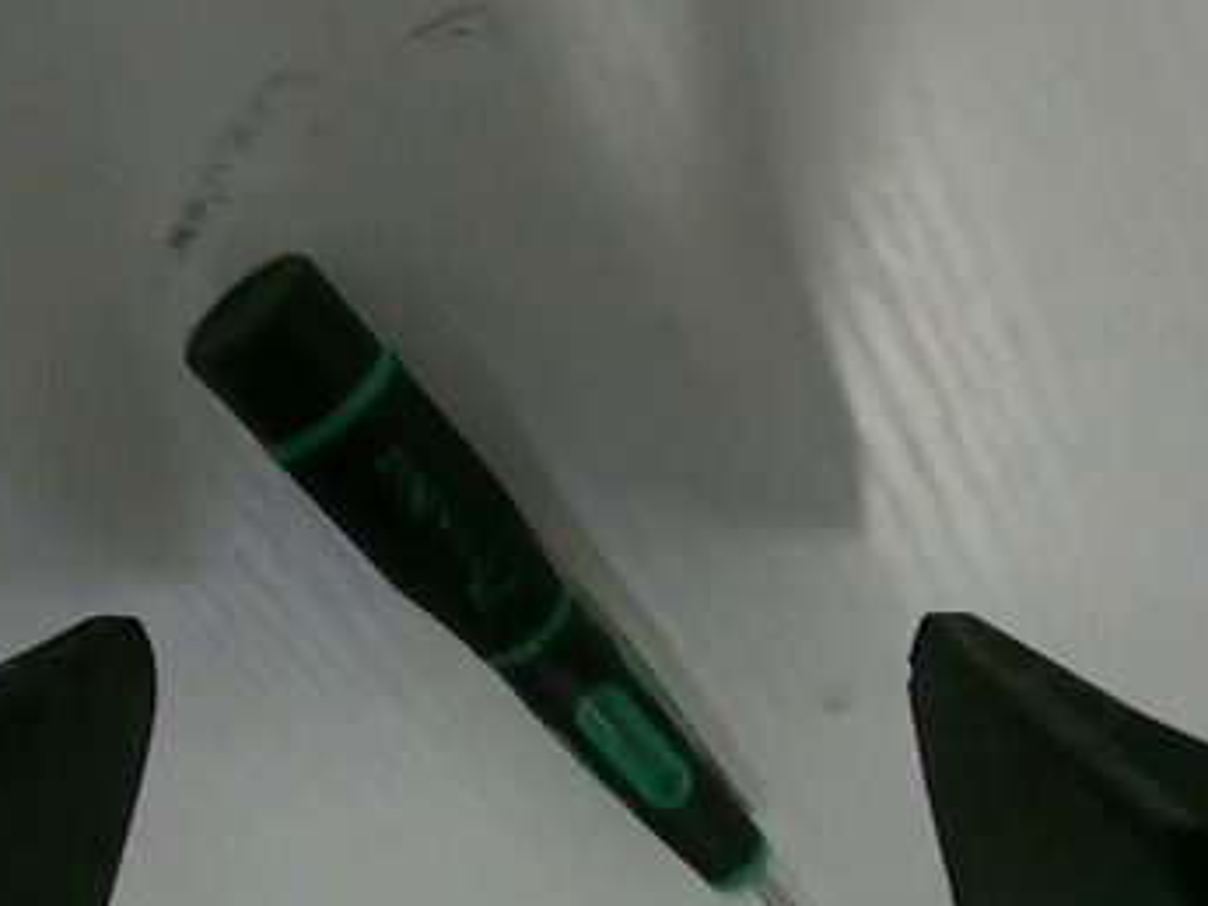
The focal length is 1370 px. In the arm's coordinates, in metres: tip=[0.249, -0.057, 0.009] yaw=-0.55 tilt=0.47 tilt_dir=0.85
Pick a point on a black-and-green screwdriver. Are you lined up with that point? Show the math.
Black-and-green screwdriver: pixel (467, 561)
Spot straight below the gripper: (525, 627)
Gap right in the picture ≈ -0.006 m
Gap up in the picture ≈ 0.009 m
Picture right, in the arm's axes = (cos(yaw), sin(yaw)) = (cos(-0.55), sin(-0.55)) = (0.853, -0.523)
Picture up, in the arm's axes = (-sin(yaw), cos(yaw)) = (0.523, 0.853)
Move = gap right × picture right + gap up × picture up = -0.006 × (0.853, -0.523) + 0.009 × (0.523, 0.853) = (0.000, 0.011) m
New position = tip + move = (0.249, -0.057) + (0.000, 0.011) = (0.249, -0.046) m
Distance to move = √(0.000² + 0.011²) = 0.011 m
Lined up (within 0.02 m)? 0.011 < 0.02, so yes
